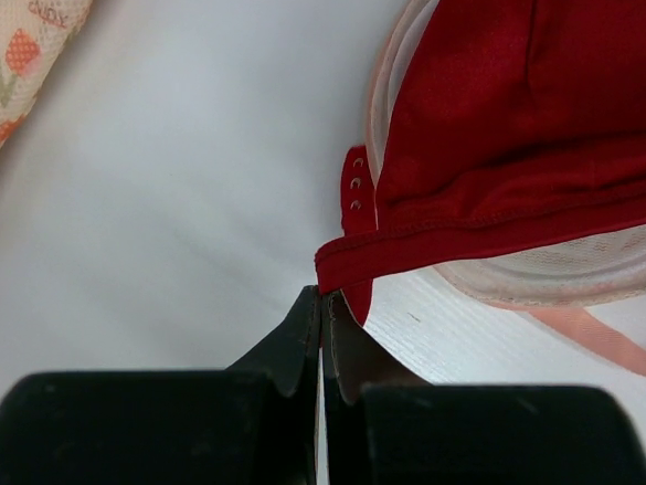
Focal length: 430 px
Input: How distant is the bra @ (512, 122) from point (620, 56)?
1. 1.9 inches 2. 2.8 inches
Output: 1. 1.9 inches
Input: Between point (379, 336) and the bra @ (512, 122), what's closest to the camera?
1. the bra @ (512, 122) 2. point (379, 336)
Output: 1. the bra @ (512, 122)
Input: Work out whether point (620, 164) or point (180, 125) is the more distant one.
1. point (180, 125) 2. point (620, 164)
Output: 1. point (180, 125)
